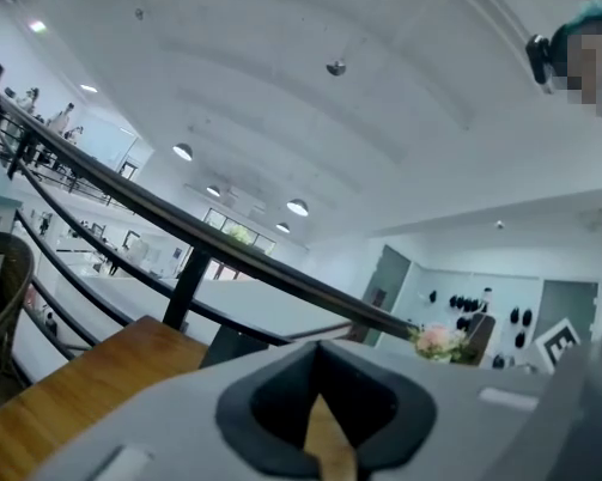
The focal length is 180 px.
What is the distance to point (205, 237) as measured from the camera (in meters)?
0.585

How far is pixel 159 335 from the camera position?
1.318ft

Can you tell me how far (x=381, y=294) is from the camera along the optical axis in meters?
2.604

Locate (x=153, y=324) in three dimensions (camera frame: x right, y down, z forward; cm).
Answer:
(-44.6, 24.5, 42.6)

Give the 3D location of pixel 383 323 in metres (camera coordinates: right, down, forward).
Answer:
(0.354, 0.355, 0.684)

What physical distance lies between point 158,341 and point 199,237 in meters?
0.348

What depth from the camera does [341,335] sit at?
258.5cm

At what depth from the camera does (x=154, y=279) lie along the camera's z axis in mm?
558

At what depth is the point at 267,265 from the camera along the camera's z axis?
0.617m

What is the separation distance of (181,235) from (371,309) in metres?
0.779

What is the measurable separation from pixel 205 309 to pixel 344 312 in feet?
1.734

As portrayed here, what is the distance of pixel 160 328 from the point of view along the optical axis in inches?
17.09

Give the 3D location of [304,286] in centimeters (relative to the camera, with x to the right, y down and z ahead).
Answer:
(1.3, 16.6, 63.4)

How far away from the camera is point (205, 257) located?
22.41 inches

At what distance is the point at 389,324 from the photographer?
0.689m
